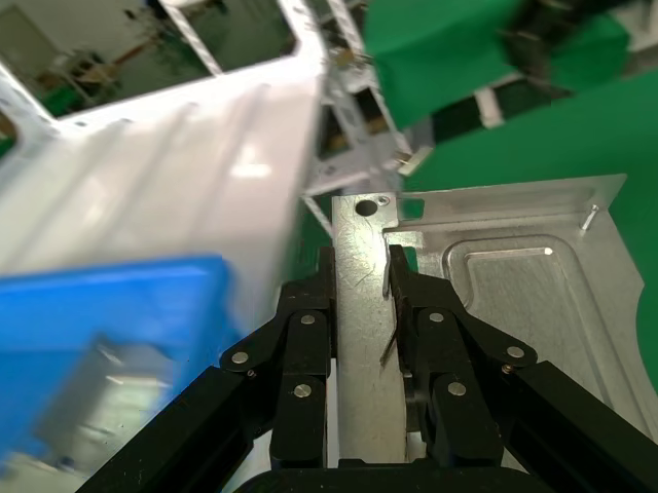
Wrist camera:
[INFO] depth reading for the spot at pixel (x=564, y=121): 0.72 m
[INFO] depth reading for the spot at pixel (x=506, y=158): 0.72 m
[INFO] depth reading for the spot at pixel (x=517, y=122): 0.77 m
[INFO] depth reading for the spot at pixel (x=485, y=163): 0.74 m
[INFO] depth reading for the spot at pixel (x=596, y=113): 0.70 m
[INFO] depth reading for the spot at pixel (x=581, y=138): 0.68 m
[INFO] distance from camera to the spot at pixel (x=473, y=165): 0.74 m
